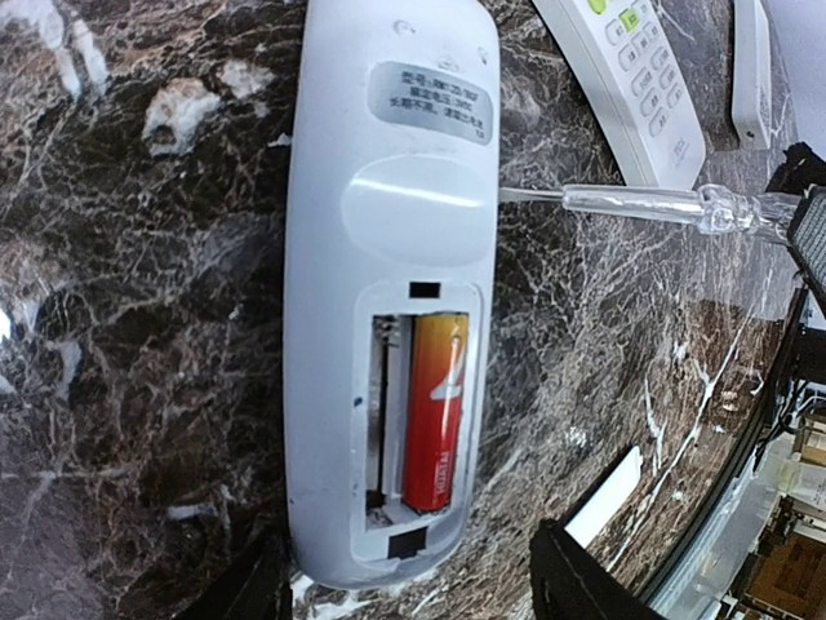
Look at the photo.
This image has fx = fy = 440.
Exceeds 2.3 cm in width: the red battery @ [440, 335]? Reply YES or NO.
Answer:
NO.
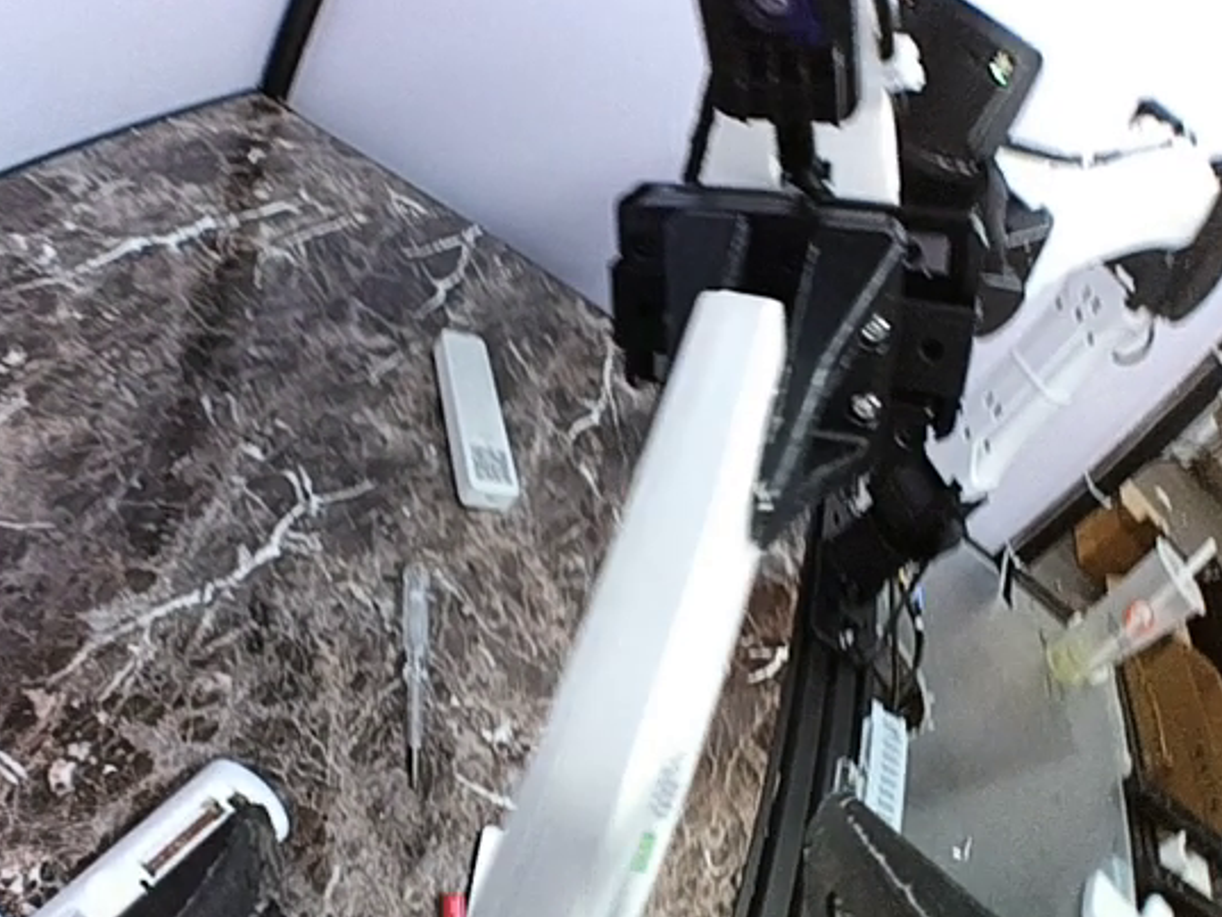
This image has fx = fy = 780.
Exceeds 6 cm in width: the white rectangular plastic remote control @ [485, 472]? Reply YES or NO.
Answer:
NO.
